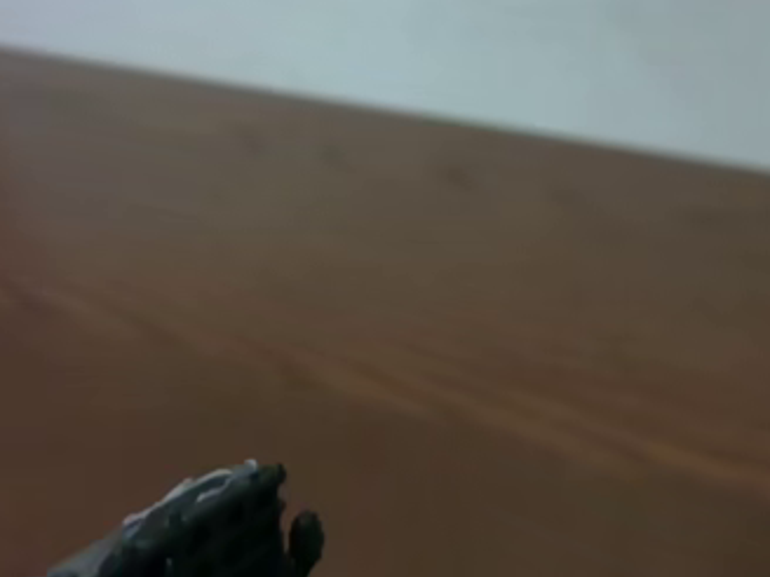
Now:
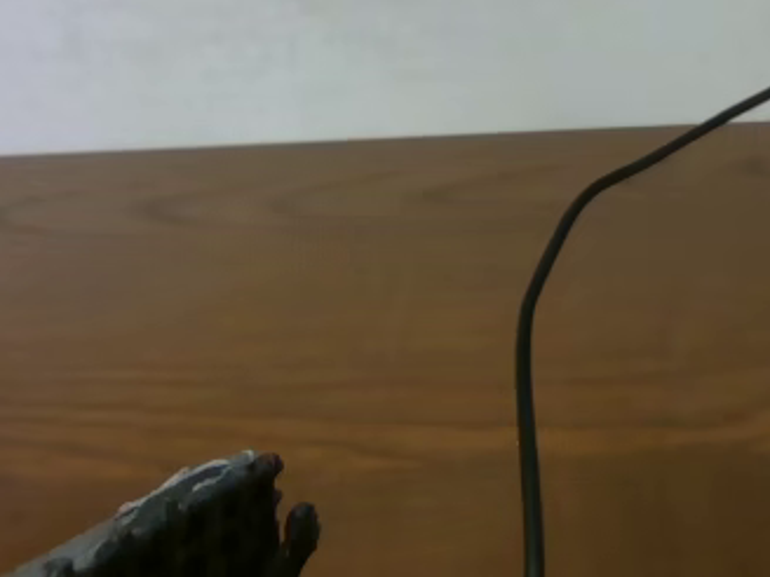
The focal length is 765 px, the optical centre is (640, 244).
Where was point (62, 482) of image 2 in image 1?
[360, 393]
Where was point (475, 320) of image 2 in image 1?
[727, 346]
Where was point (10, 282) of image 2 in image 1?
[339, 208]
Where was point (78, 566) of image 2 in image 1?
on the gripper
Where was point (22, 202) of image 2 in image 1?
[354, 141]
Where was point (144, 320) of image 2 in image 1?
[437, 268]
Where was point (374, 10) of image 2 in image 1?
[682, 28]
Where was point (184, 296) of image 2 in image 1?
[471, 255]
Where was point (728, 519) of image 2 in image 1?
out of view
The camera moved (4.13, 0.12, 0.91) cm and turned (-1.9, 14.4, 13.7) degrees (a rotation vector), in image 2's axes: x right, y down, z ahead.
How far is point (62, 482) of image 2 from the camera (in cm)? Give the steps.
Same point in image 1: (360, 393)
Lens distortion: too large to triangulate
Estimated depth ≈ 32.0 cm
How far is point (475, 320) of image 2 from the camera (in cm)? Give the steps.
Same point in image 1: (727, 346)
Lens distortion: small
Without the rotation = (727, 346) rotated by (1.9, -14.4, -13.7) degrees = (554, 320)
Disparity in x = 554 − 475 = 79 px
Pixels from centre = 554 − 640 = -86 px
Depth = (focal length × move right − pixels from centre × move ahead) ÷ disparity = (765 × 4.13 − (-86) × 0.91) ÷ 79 = (3159.45 − (-78.26)) ÷ 79 = 3237.71 ÷ 79 = 41.0 cm
